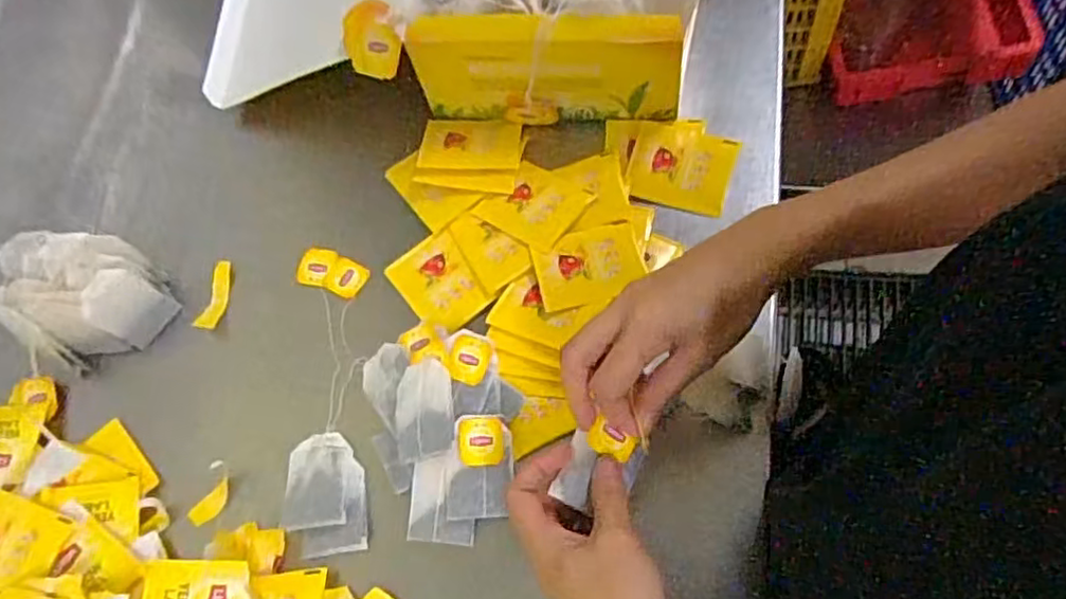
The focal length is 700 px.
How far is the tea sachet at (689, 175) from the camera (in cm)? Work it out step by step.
Edge pixels: (630, 146), (733, 174)
Real size ≈ 7.4 cm
Apparent size = √((733 − 630)² + (174 − 146)²) = 107 px
Depth = focal length × real size ÷ apparent size = 700 × 7.4 ÷ 107 = 48.4 cm
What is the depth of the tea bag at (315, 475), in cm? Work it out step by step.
Edge pixels: (322, 432), (321, 528)
Real size ≈ 6.1 cm
Apparent size = √((322 − 321)² + (528 − 432)²) = 96 px
Depth = focal length × real size ÷ apparent size = 700 × 6.1 ÷ 96 = 44.5 cm
